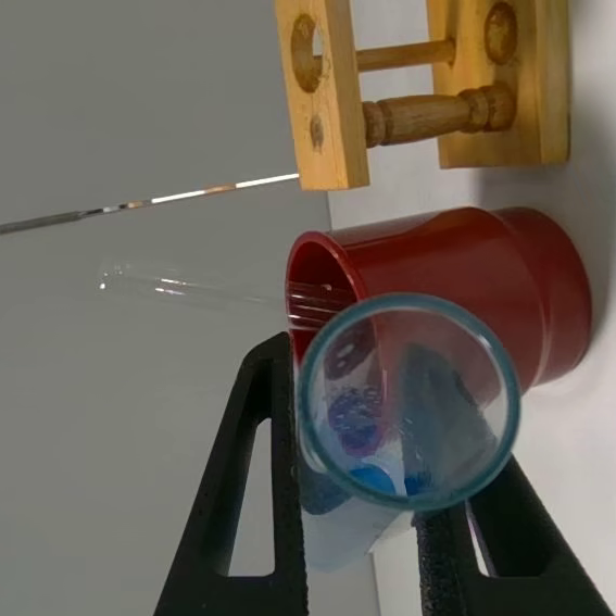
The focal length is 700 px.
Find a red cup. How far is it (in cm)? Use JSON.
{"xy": [475, 256], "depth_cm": 23.9}
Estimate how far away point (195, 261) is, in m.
0.43
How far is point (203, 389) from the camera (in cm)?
45.9
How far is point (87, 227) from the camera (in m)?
0.41
